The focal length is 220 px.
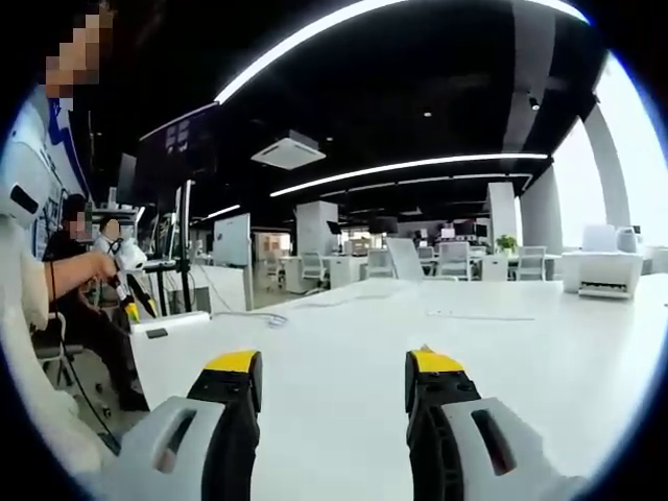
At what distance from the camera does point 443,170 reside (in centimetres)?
419.4

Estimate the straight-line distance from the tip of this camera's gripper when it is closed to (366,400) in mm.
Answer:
143

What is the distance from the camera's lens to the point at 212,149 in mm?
753

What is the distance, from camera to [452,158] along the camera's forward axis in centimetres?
336.3

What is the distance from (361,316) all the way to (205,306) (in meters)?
1.738

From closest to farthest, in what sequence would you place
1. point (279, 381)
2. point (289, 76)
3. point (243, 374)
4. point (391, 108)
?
1. point (243, 374)
2. point (279, 381)
3. point (289, 76)
4. point (391, 108)

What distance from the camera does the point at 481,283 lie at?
846 millimetres

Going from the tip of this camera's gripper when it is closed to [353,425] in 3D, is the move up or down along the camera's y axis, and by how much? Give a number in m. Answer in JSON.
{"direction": "down", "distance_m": 0.114}

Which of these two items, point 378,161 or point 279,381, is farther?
point 378,161

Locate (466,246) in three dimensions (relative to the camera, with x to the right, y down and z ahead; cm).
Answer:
(182.5, -9.0, 263.8)

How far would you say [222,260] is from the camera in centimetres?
269.4

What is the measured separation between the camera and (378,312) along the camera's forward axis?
0.578m

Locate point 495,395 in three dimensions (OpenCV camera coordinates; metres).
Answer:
(0.190, 0.167, 0.164)

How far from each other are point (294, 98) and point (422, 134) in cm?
202.1

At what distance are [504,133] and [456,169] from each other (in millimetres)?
1737

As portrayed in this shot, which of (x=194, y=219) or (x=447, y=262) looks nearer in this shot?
(x=447, y=262)

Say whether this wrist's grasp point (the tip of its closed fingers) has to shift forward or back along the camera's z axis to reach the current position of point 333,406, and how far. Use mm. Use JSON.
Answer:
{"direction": "forward", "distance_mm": 73}

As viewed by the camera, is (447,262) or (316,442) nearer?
(316,442)

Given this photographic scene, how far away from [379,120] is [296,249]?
331.4 cm

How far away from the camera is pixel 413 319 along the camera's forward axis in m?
0.489

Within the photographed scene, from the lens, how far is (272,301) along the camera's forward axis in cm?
375.6

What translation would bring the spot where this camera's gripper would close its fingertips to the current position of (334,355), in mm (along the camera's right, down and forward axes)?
(-9, 112, 207)

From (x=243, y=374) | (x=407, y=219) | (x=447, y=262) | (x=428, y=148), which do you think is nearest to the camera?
(x=243, y=374)

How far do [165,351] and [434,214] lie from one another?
5448 millimetres

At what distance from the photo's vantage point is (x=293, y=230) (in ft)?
16.567

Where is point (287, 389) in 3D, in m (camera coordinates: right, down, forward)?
(-0.057, 0.170, 0.232)

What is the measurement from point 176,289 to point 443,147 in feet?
14.077
